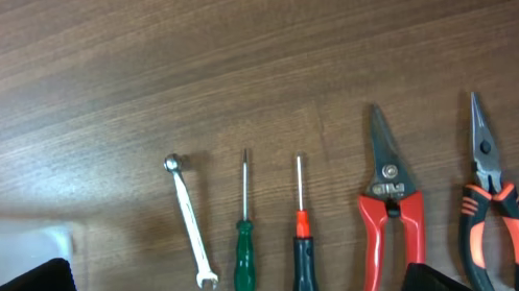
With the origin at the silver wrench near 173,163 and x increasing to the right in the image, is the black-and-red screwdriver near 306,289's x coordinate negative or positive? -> positive
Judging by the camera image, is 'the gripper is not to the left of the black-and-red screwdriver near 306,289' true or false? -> false
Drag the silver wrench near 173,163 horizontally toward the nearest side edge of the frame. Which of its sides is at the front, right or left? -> left
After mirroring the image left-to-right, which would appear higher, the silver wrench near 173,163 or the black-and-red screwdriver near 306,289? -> the silver wrench
